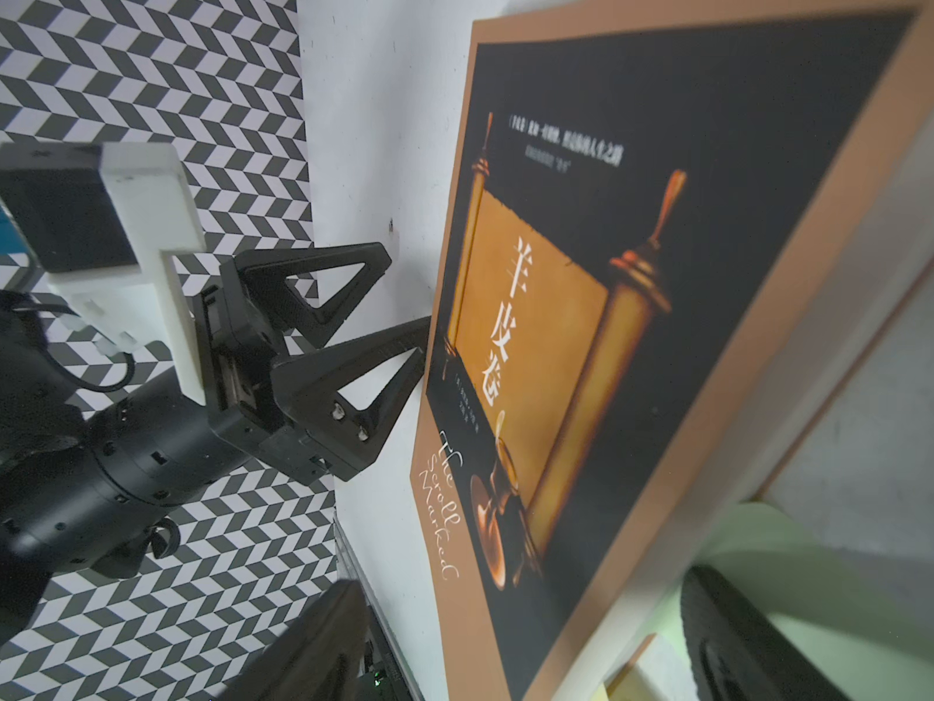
Distance, please: fingertips to the pale sheet at x=768, y=545. Reply in plain English.
Answer:
Right now, the pale sheet at x=768, y=545 is 62 mm from the gripper tips.
